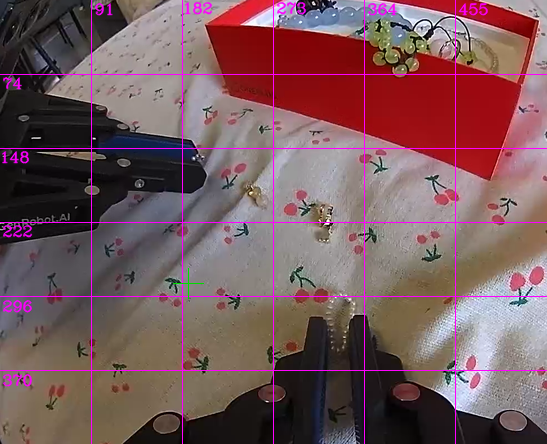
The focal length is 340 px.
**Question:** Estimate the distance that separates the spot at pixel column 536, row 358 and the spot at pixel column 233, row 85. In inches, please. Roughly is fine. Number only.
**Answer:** 9

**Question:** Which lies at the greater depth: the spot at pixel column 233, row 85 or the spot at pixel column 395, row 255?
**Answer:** spot at pixel column 233, row 85

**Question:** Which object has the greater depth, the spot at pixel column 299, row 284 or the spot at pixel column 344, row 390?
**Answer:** spot at pixel column 299, row 284

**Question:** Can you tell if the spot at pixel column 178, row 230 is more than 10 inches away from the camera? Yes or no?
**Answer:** no

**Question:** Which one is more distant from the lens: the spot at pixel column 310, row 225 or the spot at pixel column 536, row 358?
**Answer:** spot at pixel column 310, row 225

